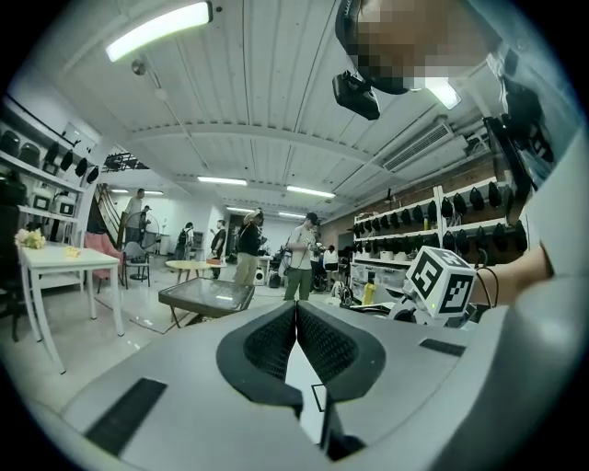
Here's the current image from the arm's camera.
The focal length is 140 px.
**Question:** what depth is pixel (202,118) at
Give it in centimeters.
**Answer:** 165.6 centimeters

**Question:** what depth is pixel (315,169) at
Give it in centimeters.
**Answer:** 312.3 centimeters

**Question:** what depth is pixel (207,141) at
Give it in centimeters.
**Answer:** 220.8 centimeters

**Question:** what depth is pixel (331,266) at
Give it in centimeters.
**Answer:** 381.1 centimeters

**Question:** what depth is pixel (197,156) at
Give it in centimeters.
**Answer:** 268.1 centimeters

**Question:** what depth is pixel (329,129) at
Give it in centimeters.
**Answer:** 188.6 centimeters

